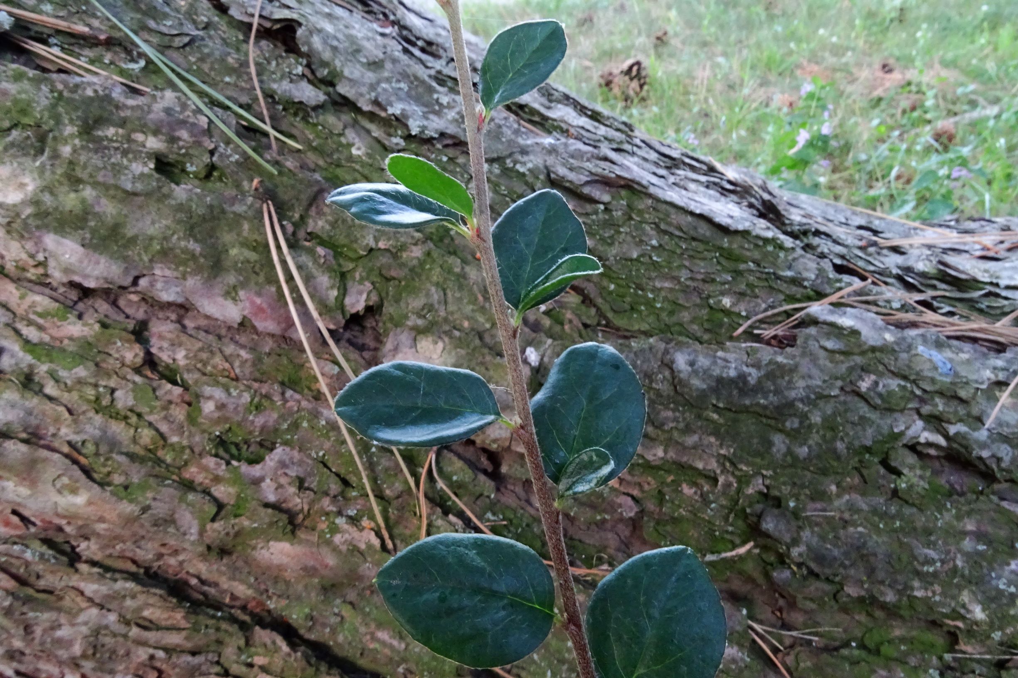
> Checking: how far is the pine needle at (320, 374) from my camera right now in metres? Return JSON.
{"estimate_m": 0.18}
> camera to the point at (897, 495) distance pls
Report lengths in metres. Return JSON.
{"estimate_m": 0.18}
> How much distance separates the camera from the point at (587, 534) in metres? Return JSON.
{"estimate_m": 0.19}
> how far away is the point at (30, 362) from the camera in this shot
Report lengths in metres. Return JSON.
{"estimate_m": 0.17}
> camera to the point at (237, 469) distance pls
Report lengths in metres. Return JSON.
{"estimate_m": 0.17}
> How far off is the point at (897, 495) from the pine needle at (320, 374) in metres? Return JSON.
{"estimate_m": 0.15}
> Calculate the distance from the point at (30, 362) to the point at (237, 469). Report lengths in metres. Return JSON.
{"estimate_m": 0.05}
